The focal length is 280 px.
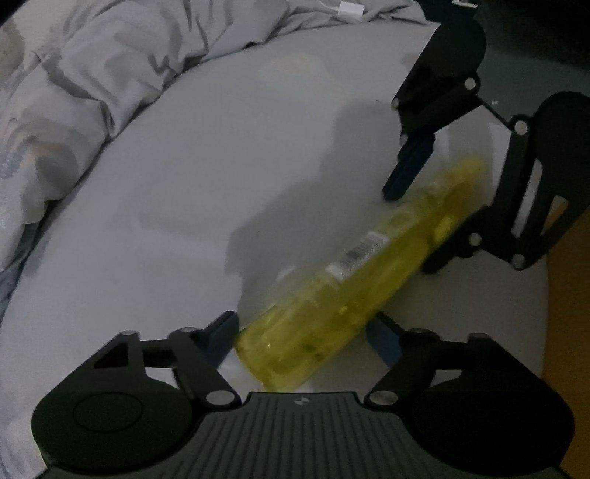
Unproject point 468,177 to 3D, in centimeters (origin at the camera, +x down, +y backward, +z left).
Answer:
(-5.7, -17.4, -12.4)

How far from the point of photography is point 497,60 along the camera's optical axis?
0.243 ft

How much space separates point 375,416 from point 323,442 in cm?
1.4

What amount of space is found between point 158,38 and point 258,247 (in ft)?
1.648

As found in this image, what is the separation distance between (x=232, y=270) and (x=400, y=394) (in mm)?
157

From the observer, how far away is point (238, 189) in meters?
0.234

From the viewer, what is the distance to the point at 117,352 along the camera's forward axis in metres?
0.075

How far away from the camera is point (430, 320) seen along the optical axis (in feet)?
0.498

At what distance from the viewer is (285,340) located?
0.358ft

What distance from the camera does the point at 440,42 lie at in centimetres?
9.8

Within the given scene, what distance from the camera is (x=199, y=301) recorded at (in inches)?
7.37

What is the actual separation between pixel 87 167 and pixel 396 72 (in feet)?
1.608

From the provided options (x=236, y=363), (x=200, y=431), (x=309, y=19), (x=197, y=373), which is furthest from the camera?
(x=309, y=19)

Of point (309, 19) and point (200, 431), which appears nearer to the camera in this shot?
point (200, 431)

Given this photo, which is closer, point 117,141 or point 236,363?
point 236,363

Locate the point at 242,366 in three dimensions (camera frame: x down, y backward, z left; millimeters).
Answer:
(73, -161, 39)

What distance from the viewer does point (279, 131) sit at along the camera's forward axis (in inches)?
10.47
